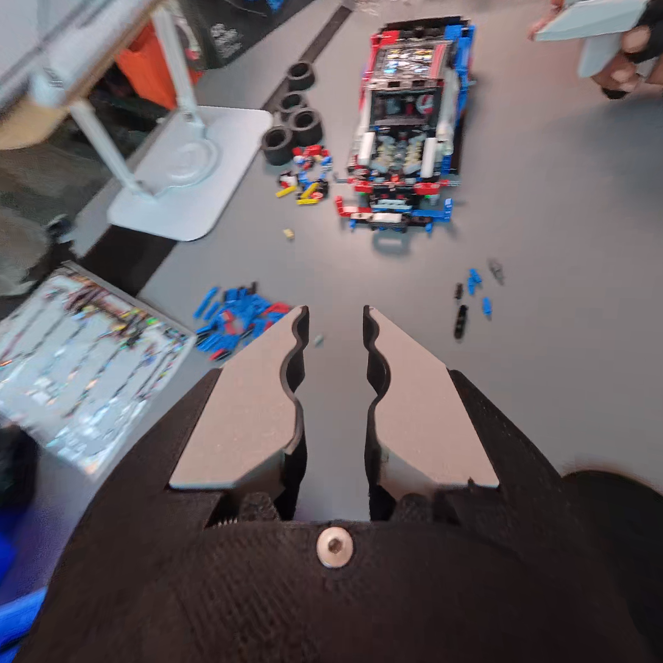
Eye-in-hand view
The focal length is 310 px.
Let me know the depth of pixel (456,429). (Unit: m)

0.075 meters.

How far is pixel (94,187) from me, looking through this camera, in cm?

162.4 centimeters.

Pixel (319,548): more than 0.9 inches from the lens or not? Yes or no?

Yes.

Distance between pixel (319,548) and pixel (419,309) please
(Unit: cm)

26.0 centimeters.

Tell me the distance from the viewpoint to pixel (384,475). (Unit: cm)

7.1 centimeters.

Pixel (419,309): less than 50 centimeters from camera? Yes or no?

Yes.

